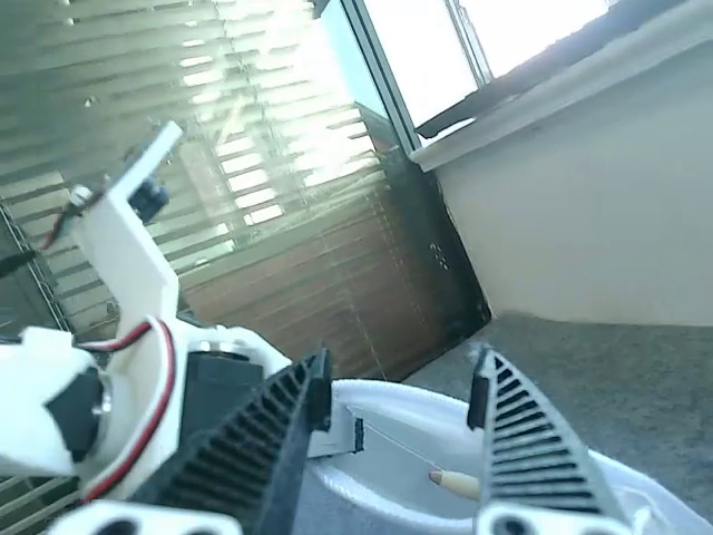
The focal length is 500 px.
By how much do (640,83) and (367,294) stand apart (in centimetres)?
43.0

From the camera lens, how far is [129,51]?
64.3 centimetres

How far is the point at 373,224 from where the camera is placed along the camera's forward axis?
0.749 m

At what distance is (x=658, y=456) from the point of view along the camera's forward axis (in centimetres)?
34.7

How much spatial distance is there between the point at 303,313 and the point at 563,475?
62.8 centimetres

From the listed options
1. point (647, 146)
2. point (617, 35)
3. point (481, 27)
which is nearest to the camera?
point (617, 35)

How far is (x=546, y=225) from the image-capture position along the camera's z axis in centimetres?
59.3

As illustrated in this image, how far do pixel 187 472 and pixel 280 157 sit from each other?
2.170ft

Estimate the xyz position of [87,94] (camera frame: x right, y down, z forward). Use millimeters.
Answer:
(-346, -213, 618)

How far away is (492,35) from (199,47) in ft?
1.573

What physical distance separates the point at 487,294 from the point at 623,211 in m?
0.281

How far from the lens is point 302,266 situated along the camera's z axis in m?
0.705

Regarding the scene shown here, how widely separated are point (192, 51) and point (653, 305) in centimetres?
64.2

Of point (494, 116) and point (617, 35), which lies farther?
point (494, 116)

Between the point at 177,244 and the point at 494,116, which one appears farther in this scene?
the point at 177,244

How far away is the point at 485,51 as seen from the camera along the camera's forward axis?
33.33 inches

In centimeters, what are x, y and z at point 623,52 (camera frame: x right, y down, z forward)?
(20.3, -17.2, 40.3)

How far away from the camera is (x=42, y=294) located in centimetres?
58.2

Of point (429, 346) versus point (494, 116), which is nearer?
point (494, 116)

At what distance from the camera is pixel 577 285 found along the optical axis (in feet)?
1.951

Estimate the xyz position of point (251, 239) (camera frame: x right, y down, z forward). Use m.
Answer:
(-0.161, -0.040, 0.686)

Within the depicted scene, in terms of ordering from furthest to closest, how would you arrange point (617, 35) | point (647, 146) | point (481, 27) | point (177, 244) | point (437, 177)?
point (481, 27), point (437, 177), point (177, 244), point (647, 146), point (617, 35)

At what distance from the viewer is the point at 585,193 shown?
1.733ft
